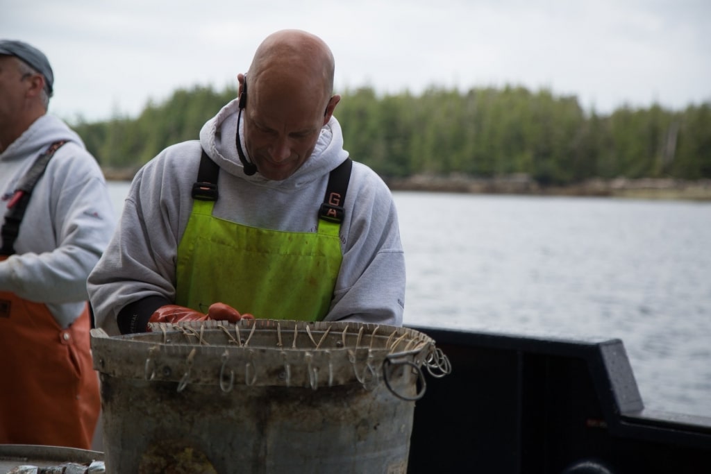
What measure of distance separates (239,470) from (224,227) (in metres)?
0.89

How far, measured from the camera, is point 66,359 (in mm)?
3240

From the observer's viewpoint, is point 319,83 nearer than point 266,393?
No

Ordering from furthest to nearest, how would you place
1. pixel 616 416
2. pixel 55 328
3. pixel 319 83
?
pixel 55 328 > pixel 616 416 > pixel 319 83

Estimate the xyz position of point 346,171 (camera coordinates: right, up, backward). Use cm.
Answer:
(-2, 18, -226)

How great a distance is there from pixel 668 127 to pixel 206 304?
39.6 m

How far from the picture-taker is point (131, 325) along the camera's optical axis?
2.06 meters

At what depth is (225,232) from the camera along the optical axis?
215 centimetres

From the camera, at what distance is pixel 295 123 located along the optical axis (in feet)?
6.36

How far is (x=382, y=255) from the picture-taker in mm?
2205

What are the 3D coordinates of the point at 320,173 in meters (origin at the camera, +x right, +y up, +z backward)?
(-0.10, 0.17, -2.21)

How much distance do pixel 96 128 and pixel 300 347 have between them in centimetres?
1009

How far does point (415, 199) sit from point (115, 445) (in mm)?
36953

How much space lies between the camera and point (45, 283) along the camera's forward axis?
3127 mm

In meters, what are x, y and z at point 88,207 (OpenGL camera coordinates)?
(-1.09, 0.12, -3.28)

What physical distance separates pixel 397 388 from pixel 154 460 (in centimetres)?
46

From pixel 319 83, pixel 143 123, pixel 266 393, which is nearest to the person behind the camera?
pixel 266 393

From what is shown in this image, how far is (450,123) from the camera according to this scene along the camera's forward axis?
128 feet

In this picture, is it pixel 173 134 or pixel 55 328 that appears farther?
pixel 173 134

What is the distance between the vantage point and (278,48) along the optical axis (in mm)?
1933

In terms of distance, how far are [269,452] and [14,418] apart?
222 centimetres

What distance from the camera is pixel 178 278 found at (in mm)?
2201

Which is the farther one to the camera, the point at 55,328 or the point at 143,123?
the point at 143,123
